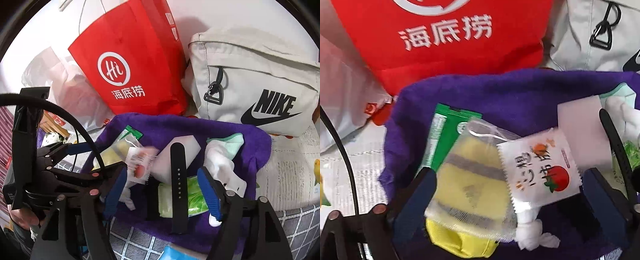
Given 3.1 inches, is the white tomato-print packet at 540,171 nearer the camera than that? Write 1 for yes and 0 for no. 0
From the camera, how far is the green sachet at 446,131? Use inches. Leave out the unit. 8.3
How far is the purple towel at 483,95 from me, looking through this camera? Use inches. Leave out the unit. 8.6
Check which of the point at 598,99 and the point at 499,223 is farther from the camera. point at 598,99
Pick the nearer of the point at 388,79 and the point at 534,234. point at 534,234
